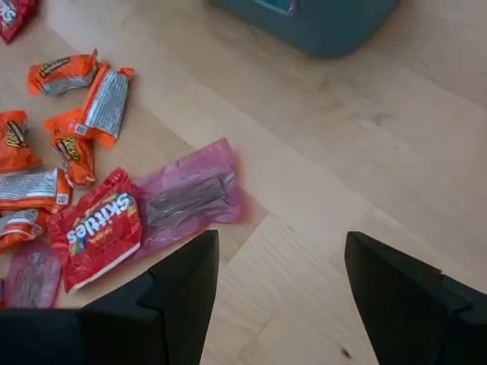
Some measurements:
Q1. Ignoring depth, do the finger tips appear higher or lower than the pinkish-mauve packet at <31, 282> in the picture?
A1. In the picture, the finger tips appear higher than the pinkish-mauve packet at <31, 282>.

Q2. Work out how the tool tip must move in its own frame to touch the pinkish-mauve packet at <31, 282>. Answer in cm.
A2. It's 18.7 centimetres to the left, 10.8 centimetres down and 11.8 centimetres forward in the gripper's frame.

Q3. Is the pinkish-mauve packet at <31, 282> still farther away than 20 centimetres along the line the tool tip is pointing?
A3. No.

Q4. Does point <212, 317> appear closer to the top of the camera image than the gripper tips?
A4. No.

